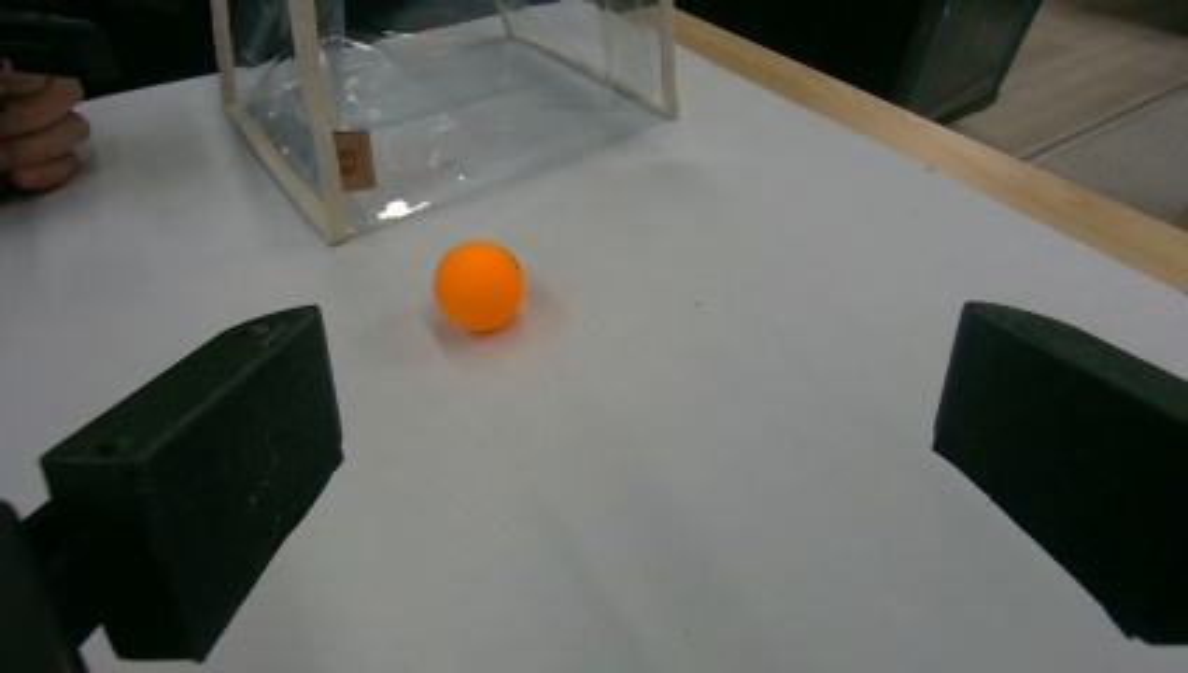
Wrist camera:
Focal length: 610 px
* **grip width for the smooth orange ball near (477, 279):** 3.7 cm
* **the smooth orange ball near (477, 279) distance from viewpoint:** 25.9 cm
